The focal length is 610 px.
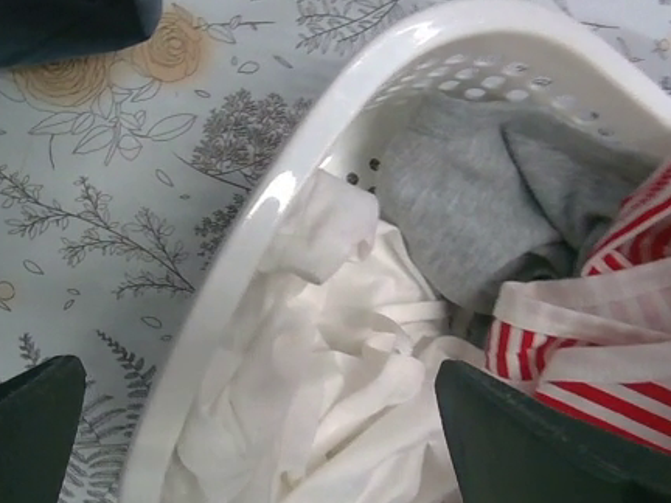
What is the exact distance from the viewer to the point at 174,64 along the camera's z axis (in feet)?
0.794

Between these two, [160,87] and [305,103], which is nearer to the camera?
[160,87]

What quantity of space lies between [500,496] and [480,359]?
153 mm

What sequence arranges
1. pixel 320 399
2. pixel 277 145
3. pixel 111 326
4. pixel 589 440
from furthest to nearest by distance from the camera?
1. pixel 277 145
2. pixel 111 326
3. pixel 320 399
4. pixel 589 440

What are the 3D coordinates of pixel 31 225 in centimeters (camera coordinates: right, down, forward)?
(-11.7, -1.0, 22.5)

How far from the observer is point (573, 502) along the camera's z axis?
87 mm

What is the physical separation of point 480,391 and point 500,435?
0.013m

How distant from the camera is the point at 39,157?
22.5 centimetres

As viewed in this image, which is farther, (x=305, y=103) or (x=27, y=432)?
(x=305, y=103)

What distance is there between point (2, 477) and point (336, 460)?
13.6 cm

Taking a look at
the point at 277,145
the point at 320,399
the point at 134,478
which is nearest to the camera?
the point at 134,478

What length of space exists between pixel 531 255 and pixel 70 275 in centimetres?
18.6

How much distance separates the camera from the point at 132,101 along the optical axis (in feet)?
0.776

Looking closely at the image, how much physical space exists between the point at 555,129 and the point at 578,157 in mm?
18

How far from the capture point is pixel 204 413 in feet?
0.561

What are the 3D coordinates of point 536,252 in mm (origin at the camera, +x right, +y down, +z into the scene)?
(81, 1, 259)

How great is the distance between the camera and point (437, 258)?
0.258 m

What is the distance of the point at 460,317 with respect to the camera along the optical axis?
278 millimetres

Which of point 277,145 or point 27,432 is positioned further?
point 277,145

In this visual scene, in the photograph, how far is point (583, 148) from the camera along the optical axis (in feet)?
0.811

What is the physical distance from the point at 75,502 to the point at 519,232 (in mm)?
216

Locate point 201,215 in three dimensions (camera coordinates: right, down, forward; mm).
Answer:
(-56, -15, 251)

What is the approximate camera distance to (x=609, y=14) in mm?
321
